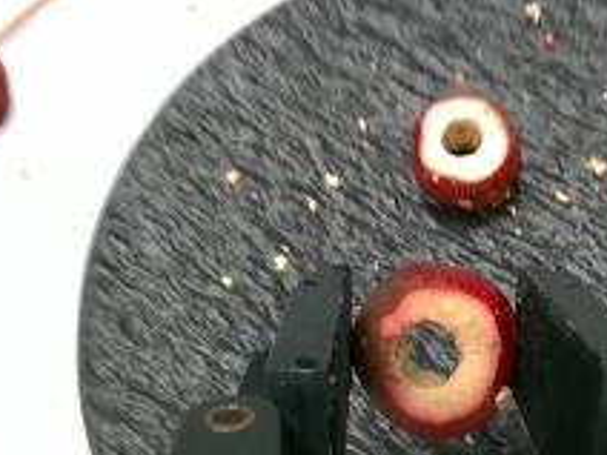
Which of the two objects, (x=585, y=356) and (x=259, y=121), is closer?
(x=585, y=356)

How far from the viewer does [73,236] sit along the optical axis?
0.23 metres

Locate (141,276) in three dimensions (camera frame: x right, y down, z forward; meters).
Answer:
(-0.048, 0.015, 0.194)

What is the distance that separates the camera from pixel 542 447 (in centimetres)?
8.2

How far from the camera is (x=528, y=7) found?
0.595ft

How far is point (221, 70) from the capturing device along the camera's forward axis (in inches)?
8.23

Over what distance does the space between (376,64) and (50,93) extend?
0.14 m

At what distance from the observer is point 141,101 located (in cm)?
24.6

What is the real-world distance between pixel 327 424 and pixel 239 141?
0.468 feet

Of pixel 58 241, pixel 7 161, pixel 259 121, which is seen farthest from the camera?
pixel 7 161

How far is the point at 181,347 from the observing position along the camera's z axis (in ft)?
0.60

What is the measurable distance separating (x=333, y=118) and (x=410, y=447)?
102 mm

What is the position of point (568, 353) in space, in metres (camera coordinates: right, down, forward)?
(0.034, 0.016, 0.075)

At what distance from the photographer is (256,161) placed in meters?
0.20

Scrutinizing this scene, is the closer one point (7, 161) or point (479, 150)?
point (479, 150)

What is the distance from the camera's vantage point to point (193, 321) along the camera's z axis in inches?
7.37

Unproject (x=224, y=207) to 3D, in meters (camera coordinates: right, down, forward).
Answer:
(-0.024, -0.006, 0.198)

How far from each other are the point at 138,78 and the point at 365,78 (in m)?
0.10

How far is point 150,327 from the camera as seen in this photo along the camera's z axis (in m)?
0.19

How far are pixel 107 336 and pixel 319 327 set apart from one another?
0.399 ft

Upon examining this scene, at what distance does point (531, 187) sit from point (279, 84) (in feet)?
0.28

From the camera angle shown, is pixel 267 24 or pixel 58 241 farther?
pixel 58 241

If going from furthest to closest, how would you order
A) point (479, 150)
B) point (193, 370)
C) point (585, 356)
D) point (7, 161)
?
point (7, 161) → point (193, 370) → point (479, 150) → point (585, 356)
